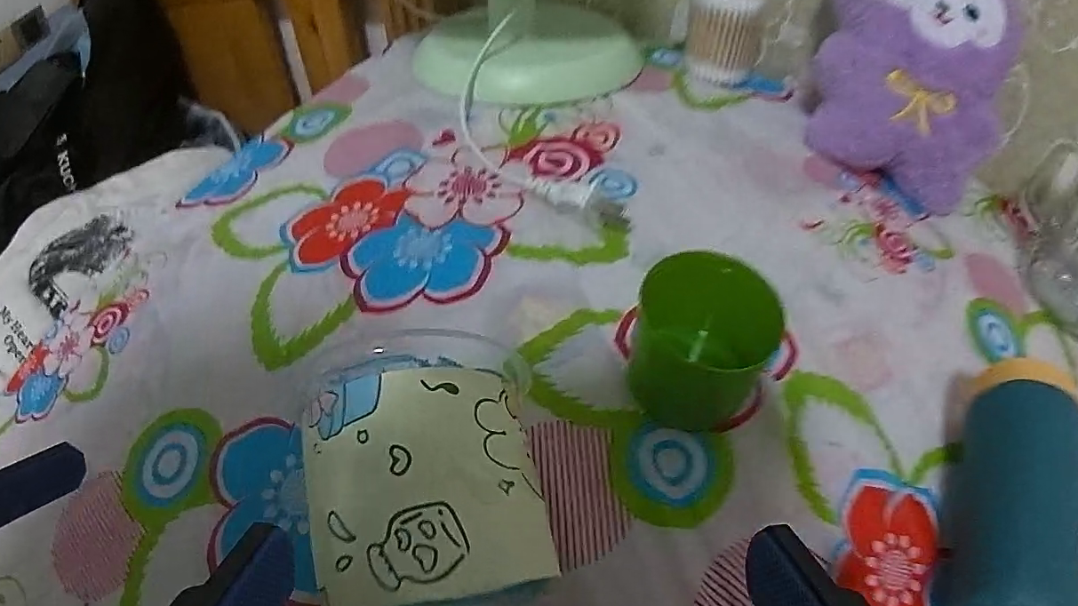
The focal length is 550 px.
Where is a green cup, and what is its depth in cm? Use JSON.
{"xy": [706, 338], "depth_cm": 21.1}
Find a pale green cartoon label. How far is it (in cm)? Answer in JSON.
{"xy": [418, 480], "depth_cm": 12.4}
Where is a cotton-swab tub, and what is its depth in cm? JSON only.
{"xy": [724, 27], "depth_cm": 31.6}
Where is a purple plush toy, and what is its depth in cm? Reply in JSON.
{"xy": [915, 53], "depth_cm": 21.5}
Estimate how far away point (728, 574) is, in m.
0.169
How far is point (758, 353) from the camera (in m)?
0.186
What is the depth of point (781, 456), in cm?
19.3
